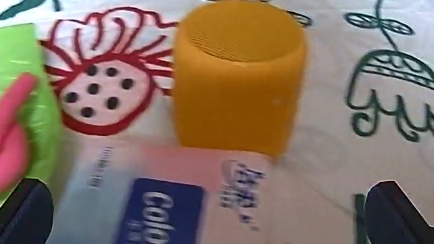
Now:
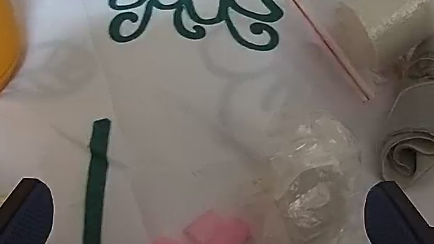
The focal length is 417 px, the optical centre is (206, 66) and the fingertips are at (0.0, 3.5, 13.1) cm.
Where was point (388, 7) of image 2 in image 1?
out of view
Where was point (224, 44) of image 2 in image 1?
[432, 148]
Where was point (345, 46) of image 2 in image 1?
out of view
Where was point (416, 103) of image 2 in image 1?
out of view
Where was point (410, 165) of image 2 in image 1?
out of view
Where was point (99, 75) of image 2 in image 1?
[350, 160]
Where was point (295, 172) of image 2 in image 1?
out of view
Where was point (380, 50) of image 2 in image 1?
out of view
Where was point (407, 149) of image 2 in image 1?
out of view
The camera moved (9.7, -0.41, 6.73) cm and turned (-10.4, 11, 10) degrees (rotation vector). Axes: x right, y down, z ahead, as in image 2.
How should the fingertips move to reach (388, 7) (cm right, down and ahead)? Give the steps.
Match in image 1: out of view, so can't triangulate
Depth ≈ 17.1 cm
Right of the camera ≈ 8.0 cm
Down from the camera ≈ -2.6 cm
Offset = (right, down, depth) - fingertips = (8.0, -2.6, 17.1) - (0.0, 3.5, 13.1) = (8.0, -6.1, 4.0) cm
Between the fingers? no
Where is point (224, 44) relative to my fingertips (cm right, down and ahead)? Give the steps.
Match in image 1: (432, 148)
Lens distortion: too large to triangulate
Depth ≈ 20.9 cm
Right of the camera = (x - centre x) × depth / focal length = (224 - 206) × 20.9 / 417 = 0.9 cm
Down from the camera = (y - centre y) × depth / focal length = (44 - 66) × 20.9 / 417 = -1.1 cm
Offset = (right, down, depth) - fingertips = (0.9, -1.1, 20.9) - (0.0, 3.5, 13.1) = (0.9, -4.6, 7.8) cm
Between the fingers? no
